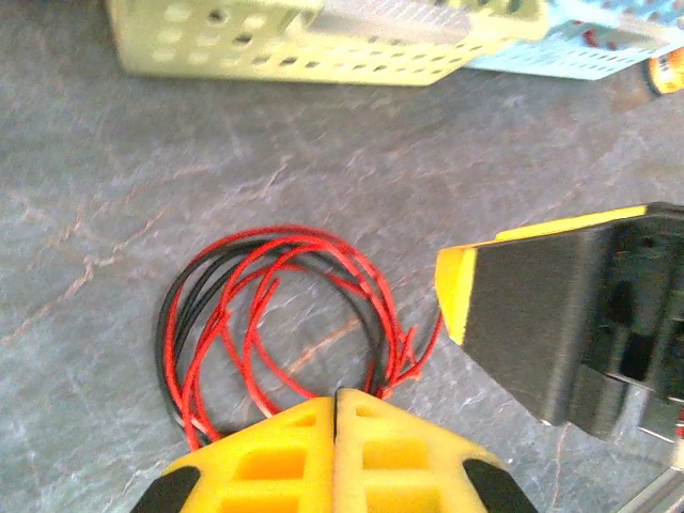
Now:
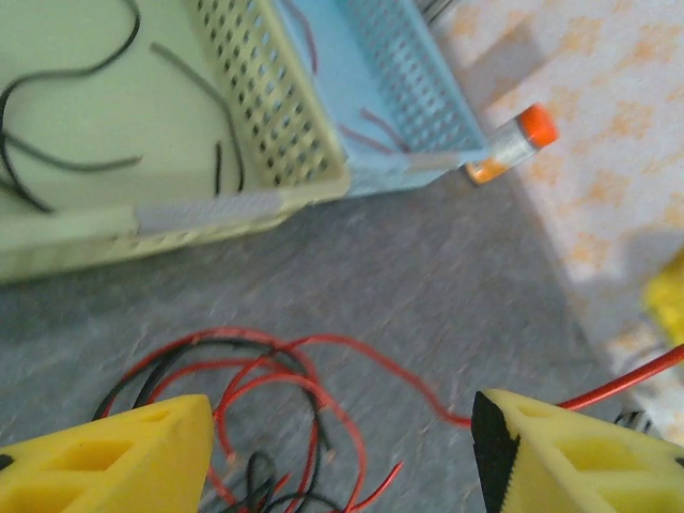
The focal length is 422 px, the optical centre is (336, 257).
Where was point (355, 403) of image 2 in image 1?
hidden
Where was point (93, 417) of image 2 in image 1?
[228, 236]
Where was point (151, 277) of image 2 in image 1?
[296, 108]
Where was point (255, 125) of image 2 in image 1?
out of view
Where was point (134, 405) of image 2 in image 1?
[266, 235]
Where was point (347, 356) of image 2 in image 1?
hidden
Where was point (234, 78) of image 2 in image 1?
out of view
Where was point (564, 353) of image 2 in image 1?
out of view
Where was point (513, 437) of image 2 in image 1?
on the gripper
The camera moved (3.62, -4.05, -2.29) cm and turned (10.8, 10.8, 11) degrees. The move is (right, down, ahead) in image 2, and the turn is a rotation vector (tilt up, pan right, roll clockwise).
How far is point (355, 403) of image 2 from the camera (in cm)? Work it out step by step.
In image 1: hidden, so can't triangulate
Estimated depth ≈ 31.1 cm
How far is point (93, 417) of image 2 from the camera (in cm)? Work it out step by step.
In image 1: (228, 236)
Lens distortion: small
Without the rotation = (228, 236) rotated by (-10.8, -10.8, -11) degrees = (142, 348)
Shift in y = 348 - 417 = -69 px
Pixels from centre = 348 - 257 = 91 px
Depth = (focal length × move down - pixels from centre × move ahead) / shift = (422 × (-4.05) - 91 × (-2.29)) / (-69) = (-1709.1 - (-208.39)) / (-69) = -1500.71 / (-69) = 21.7 cm
